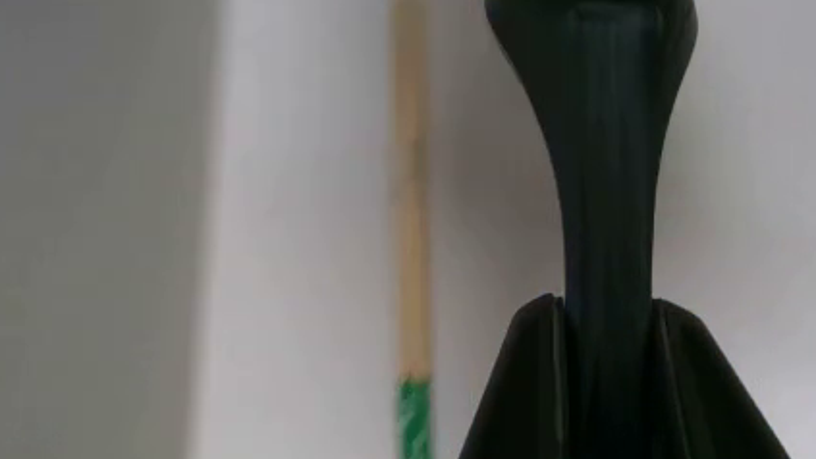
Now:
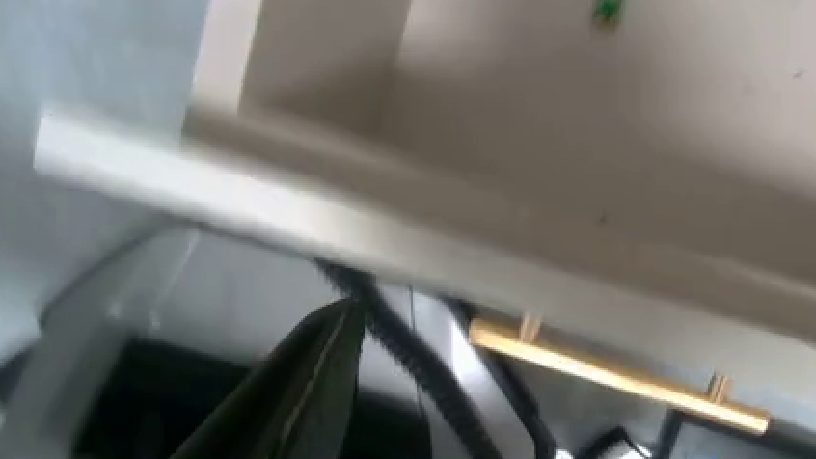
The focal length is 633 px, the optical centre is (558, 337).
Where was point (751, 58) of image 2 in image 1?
out of view
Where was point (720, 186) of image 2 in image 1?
out of view
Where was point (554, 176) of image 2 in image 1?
out of view
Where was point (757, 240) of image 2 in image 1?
out of view
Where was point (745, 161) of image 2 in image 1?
out of view
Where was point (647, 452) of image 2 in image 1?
out of view
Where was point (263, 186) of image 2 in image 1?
out of view
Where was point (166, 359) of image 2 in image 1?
out of view
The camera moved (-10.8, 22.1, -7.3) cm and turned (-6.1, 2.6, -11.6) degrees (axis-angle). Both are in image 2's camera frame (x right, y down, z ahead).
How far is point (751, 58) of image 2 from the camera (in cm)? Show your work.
Same point in image 1: out of view, so can't triangulate
Depth by eye: about 34.6 cm
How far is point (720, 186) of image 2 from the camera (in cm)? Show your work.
Same point in image 1: out of view, so can't triangulate
Depth by eye: about 35.3 cm
